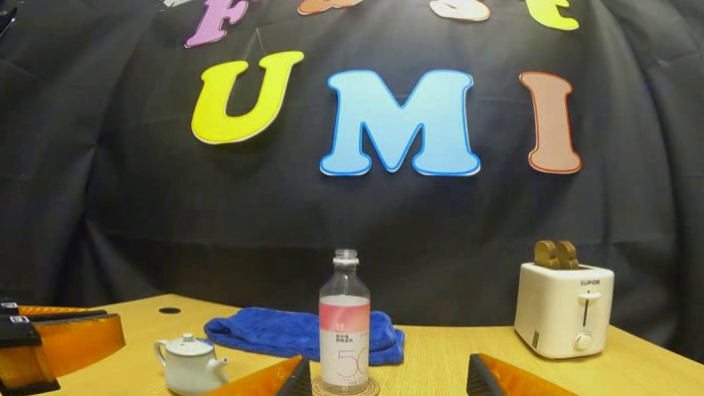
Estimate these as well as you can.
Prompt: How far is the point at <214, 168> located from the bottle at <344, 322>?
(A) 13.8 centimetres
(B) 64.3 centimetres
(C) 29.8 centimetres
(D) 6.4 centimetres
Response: (B) 64.3 centimetres

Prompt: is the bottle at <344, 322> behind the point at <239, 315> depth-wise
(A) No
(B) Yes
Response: (A) No

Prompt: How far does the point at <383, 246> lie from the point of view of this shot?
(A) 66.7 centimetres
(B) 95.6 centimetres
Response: (A) 66.7 centimetres

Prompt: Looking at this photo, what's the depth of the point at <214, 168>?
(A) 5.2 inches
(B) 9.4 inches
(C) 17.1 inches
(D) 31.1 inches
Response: (D) 31.1 inches

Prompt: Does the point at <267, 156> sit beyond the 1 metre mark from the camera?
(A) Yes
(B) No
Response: (B) No

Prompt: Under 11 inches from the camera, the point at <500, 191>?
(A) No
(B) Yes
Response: (A) No

